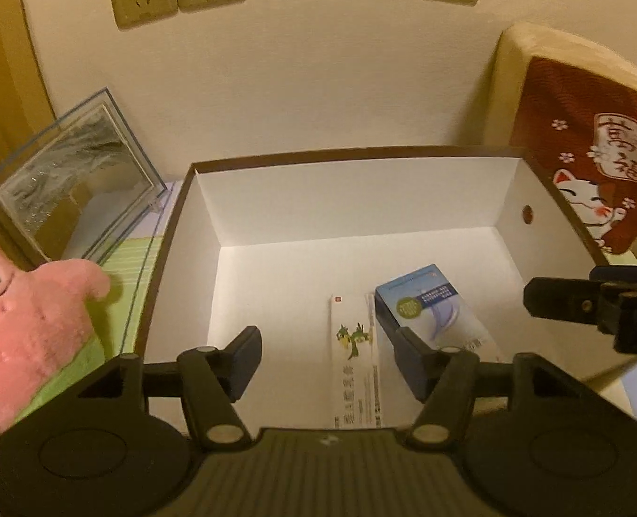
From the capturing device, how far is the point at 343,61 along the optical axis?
1.309 ft

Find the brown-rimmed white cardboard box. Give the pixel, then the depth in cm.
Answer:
(206, 251), 34.3 cm

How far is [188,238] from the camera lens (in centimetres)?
29.1

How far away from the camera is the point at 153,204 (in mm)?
443

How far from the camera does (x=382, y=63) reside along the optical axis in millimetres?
404

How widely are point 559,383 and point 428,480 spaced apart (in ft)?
0.16

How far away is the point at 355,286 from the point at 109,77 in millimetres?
409

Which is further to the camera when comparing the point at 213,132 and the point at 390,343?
the point at 213,132

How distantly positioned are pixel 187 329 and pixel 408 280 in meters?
0.19

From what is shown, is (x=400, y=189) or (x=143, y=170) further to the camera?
(x=143, y=170)

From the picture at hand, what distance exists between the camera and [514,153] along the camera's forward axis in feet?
1.03

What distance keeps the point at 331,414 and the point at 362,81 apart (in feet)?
1.30

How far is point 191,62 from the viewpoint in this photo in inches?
14.61

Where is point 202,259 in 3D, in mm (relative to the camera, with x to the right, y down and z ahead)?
(-111, 1, 325)

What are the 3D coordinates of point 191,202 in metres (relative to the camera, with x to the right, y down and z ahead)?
(-0.115, -0.050, 0.301)

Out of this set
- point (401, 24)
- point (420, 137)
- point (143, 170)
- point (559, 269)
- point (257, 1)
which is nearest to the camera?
point (559, 269)

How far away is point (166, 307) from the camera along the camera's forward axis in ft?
0.77

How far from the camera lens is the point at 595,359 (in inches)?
8.51
